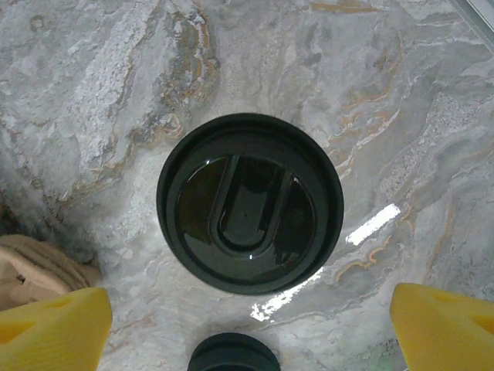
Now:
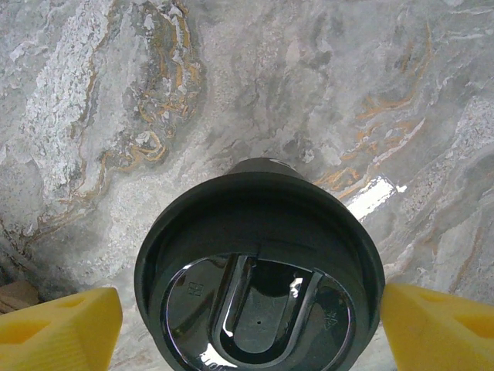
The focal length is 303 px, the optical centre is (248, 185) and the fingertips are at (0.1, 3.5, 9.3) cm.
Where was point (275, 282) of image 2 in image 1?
[258, 181]
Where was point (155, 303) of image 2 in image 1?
[172, 195]
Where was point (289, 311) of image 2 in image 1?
[268, 205]
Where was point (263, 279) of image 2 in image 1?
[250, 178]
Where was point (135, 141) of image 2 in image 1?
[159, 121]
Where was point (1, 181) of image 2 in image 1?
[47, 152]
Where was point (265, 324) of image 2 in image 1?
[250, 216]
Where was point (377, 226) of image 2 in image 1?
[360, 203]
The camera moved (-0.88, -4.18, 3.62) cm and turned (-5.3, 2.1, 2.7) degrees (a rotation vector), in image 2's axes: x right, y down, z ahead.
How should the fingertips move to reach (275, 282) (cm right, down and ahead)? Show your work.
Same point in image 1: (258, 181)
Lens distortion: small
With the camera's turn undone = (258, 181) rotated by (5.3, -2.1, -2.7) degrees = (246, 153)
Disparity in y = 153 - 282 = -129 px
Pixels from centre = 153 - 185 = -32 px
Depth = (focal length × move down - pixels from centre × move ahead) / disparity = (303 × (-4.18) - (-32) × 3.62) / (-129) = (-1266.54 - (-115.84)) / (-129) = -1150.7 / (-129) = 8.9 cm
Right of the camera = (x - centre x) × depth / focal length = (275 - 248) × 8.9 / 303 = 0.8 cm
Down from the camera = (y - centre y) × depth / focal length = (282 - 185) × 8.9 / 303 = 2.8 cm
From the fingertips = (right, down, depth) - fingertips = (0.8, 2.8, 8.9) - (0.1, 3.5, 9.3) = (0.7, -0.7, -0.4) cm
Between the fingers? yes
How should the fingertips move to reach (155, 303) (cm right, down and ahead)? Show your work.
Same point in image 1: (172, 195)
Lens distortion: small
With the camera's turn undone = (172, 195) rotated by (5.3, -2.1, -2.7) degrees = (160, 171)
Disparity in y = 171 - 303 = -132 px
Pixels from centre = 171 - 185 = -14 px
Depth = (focal length × move down - pixels from centre × move ahead) / disparity = (303 × (-4.18) - (-14) × 3.62) / (-132) = (-1266.54 - (-50.68)) / (-132) = -1215.86 / (-132) = 9.2 cm
Right of the camera = (x - centre x) × depth / focal length = (155 - 248) × 9.2 / 303 = -2.8 cm
Down from the camera = (y - centre y) × depth / focal length = (303 - 185) × 9.2 / 303 = 3.6 cm
From the fingertips = (right, down, depth) - fingertips = (-2.8, 3.6, 9.2) - (0.1, 3.5, 9.3) = (-2.9, 0.1, -0.1) cm
Between the fingers? maybe
